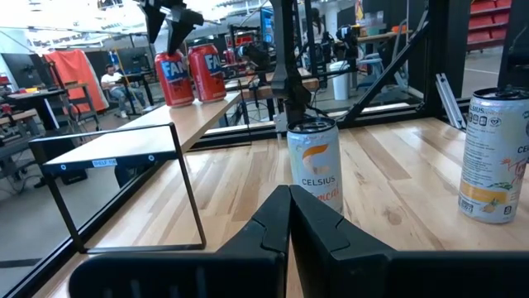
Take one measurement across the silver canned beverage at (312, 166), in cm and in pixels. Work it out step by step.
Actual span ≈ 5.5 cm
Edge pixels: (291, 169), (340, 164)
Span in the image = √((340 − 291)² + (169 − 164)²) = 49 px
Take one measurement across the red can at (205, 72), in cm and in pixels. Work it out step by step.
Actual span ≈ 6.5 cm
Edge pixels: (193, 76), (221, 69)
Span in the image = √((221 − 193)² + (76 − 69)²) = 29 px
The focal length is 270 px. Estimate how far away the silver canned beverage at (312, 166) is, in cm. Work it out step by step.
Depth = focal length × actual span ÷ span in the image = 270 × 5.5 ÷ 49 = 30.3 cm
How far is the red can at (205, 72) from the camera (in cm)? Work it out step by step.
Depth = focal length × actual span ÷ span in the image = 270 × 6.5 ÷ 29 = 60.5 cm
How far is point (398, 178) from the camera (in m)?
0.458
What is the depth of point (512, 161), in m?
0.288
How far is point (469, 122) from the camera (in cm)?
31.0
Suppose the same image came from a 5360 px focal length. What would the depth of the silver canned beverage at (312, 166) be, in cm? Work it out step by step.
Depth = focal length × actual span ÷ span in the image = 5360 × 5.5 ÷ 49 = 601.6 cm
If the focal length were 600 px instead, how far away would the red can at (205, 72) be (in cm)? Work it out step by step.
Depth = focal length × actual span ÷ span in the image = 600 × 6.5 ÷ 29 = 134.5 cm
